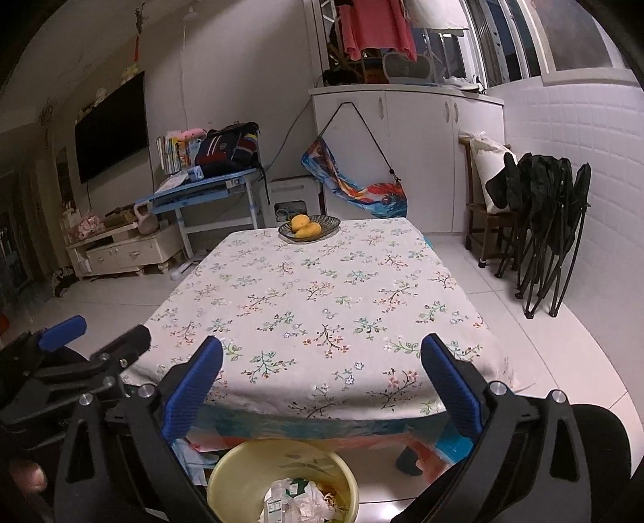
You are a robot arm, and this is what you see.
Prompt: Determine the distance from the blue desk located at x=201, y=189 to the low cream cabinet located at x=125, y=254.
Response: 985 mm.

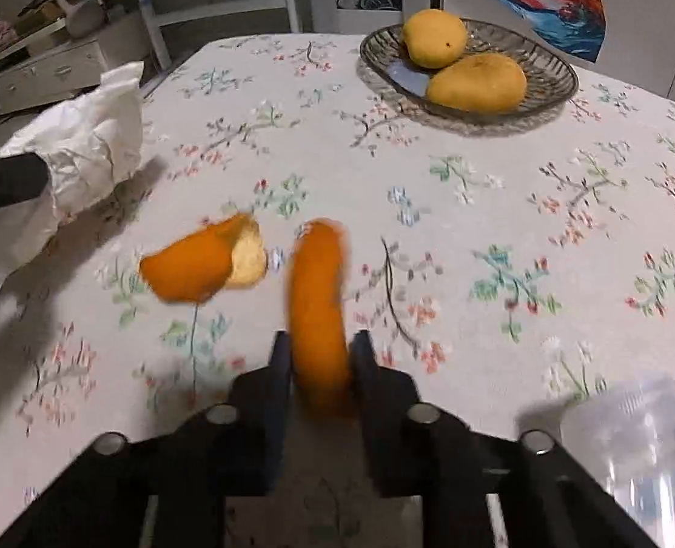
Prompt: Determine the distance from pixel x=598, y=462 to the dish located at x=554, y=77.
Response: 227 mm.

